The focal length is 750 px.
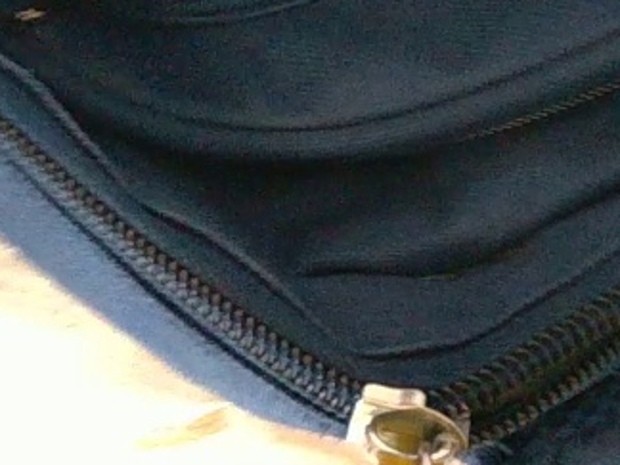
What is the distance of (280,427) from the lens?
0.182 metres

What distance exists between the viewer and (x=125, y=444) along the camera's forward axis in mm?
185

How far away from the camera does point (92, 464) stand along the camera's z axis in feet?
0.609

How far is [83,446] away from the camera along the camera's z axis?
0.611 ft

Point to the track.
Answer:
(213, 295)

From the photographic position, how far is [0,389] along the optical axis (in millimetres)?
190

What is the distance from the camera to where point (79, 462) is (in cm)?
18.6

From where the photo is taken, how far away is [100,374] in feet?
0.618
